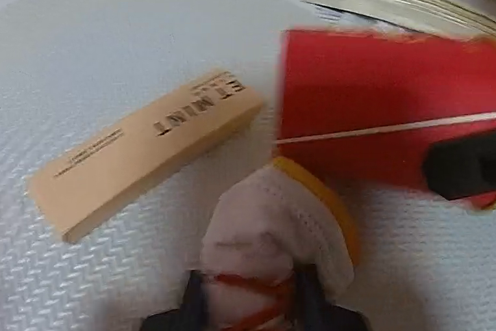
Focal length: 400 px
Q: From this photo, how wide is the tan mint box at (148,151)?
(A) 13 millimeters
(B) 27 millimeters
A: (B) 27 millimeters
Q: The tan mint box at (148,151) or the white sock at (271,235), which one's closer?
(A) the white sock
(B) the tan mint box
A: (A) the white sock
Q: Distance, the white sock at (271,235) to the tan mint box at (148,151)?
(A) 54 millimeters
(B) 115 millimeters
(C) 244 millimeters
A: (A) 54 millimeters
